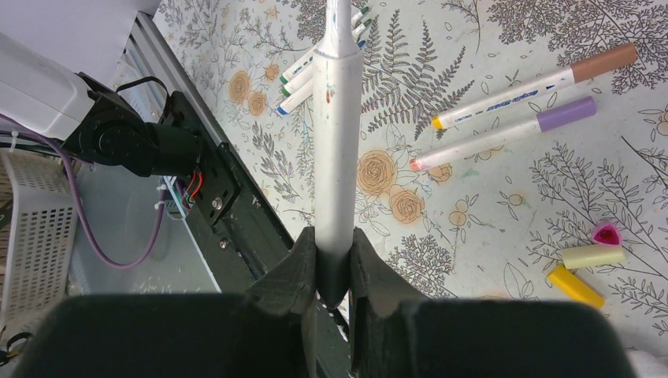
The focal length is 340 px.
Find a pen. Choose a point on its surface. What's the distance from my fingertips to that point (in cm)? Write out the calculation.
Where the fingertips would meet: pixel (335, 232), depth ~ 14.9 cm
Pen: pixel (337, 142), depth ~ 9.3 cm
Ahead = object depth - fingertip depth = 9.3 - 14.9 = -5.6 cm
Right of the fingertips ~ 0.1 cm
Down from the fingertips ~ -3.1 cm
Total distance = sqrt(ahead**2 + right**2 + down**2) = sqrt((-5.6)**2 + 0.1**2 + (-3.1)**2) = 6.4 cm
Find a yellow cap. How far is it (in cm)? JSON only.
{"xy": [575, 286], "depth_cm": 20.7}
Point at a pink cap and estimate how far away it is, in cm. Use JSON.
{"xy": [606, 233], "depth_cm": 18.6}
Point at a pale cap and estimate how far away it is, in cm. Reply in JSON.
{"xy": [593, 255], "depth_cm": 20.0}
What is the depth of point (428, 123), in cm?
27.2
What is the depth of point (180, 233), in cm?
47.1
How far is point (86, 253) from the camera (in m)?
0.661
